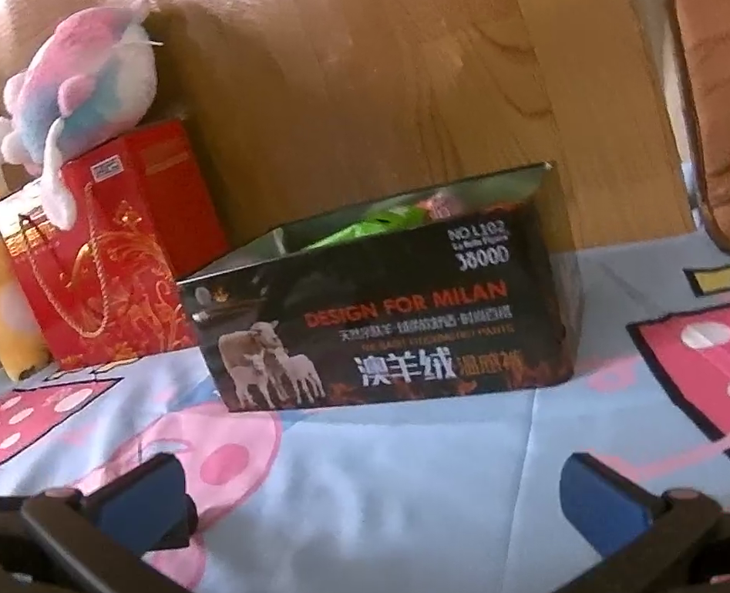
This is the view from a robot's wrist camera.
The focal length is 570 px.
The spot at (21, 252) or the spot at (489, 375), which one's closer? spot at (489, 375)
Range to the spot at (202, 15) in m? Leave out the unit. 0.475
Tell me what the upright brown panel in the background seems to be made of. It seems to be made of wood.
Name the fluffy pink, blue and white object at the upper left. A plush toy
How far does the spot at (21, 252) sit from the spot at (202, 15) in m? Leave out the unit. 0.288
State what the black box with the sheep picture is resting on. A light blue patterned cloth
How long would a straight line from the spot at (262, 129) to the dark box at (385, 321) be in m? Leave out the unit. 0.309
